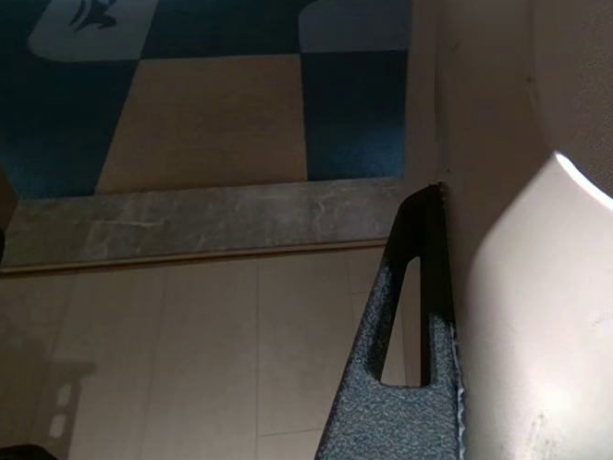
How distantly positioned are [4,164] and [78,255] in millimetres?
479

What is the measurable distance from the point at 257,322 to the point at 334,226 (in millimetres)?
314

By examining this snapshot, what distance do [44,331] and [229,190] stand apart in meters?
0.53

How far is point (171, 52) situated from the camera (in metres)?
2.18

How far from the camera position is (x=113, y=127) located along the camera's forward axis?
1.87m

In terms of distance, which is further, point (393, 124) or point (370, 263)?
point (393, 124)

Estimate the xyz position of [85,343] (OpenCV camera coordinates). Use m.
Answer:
(-0.443, 0.232, 1.293)

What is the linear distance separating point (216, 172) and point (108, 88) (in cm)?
62.1

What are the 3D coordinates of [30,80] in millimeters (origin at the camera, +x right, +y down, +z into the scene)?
(-890, -491, 2121)

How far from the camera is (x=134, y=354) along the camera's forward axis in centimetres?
125.8

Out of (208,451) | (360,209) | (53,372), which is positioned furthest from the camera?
(360,209)

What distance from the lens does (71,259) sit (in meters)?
1.47

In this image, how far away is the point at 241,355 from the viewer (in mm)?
1227

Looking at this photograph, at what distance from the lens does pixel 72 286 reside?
4.647 ft

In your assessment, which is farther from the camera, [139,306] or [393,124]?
[393,124]

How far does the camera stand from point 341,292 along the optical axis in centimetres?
131.4

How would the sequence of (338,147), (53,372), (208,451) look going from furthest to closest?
(338,147) > (53,372) > (208,451)

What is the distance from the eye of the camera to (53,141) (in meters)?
1.83

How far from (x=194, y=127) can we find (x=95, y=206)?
391 millimetres

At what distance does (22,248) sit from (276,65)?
0.99 metres

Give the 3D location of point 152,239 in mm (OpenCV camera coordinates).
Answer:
(-359, 22, 1489)

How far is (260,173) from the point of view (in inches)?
64.35
